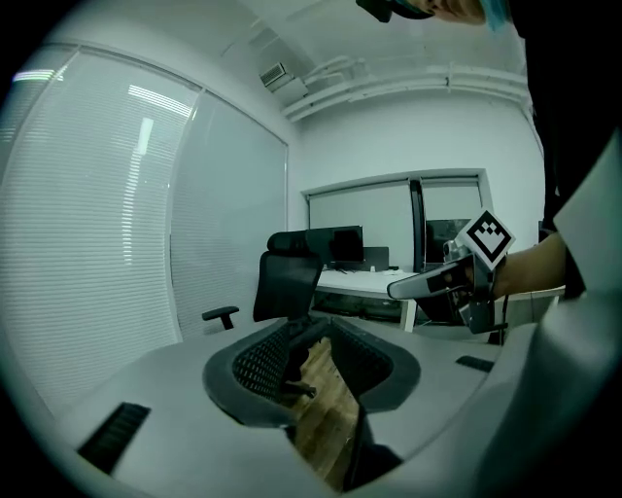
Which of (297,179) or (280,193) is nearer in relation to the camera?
(280,193)

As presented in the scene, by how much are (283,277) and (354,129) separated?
207.4cm

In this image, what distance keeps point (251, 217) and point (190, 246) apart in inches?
24.08

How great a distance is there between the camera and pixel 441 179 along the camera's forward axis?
1303 mm

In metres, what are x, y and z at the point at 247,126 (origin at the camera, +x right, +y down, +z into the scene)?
(-0.657, -1.243, 1.203)

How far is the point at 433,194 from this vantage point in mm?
1379

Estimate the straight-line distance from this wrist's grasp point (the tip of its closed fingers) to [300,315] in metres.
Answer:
0.83

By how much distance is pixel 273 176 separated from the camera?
157.9 centimetres

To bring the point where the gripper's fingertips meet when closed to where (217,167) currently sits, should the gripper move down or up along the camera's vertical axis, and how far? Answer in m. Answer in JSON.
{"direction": "up", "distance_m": 0.698}

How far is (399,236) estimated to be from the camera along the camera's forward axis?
1.57m

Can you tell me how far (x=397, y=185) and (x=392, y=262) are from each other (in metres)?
0.93

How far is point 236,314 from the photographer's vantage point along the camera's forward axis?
113.7 cm

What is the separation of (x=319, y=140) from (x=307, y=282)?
2076 millimetres

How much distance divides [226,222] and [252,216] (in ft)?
0.91

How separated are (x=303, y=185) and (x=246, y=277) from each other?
147.0 centimetres

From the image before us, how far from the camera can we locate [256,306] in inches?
40.05

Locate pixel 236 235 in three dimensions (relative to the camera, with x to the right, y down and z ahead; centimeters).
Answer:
(-63.7, -9.6, 118.3)

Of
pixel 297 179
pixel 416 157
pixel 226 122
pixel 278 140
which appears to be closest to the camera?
pixel 226 122

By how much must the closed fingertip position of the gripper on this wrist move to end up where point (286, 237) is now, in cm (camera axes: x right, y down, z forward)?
(-19.0, -12.1, 95.9)

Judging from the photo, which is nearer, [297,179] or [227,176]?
[227,176]

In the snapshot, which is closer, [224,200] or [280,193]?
[224,200]

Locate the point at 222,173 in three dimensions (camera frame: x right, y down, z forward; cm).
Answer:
(-73.4, -60.7, 103.6)

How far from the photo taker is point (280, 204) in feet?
5.52

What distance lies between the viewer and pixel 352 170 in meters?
1.67

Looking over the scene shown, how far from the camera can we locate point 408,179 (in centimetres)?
147.5

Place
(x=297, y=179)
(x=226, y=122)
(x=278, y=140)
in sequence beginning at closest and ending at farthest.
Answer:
(x=226, y=122) → (x=278, y=140) → (x=297, y=179)

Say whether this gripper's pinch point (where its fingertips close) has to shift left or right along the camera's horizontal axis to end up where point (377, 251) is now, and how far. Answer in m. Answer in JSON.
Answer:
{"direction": "right", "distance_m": 0.697}
